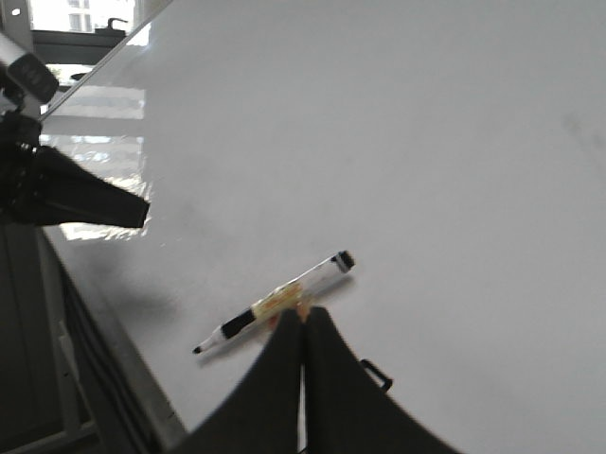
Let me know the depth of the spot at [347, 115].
Looks like 429mm.
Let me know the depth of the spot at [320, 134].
Looks like 434mm.
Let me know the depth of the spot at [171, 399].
Looks like 339mm.
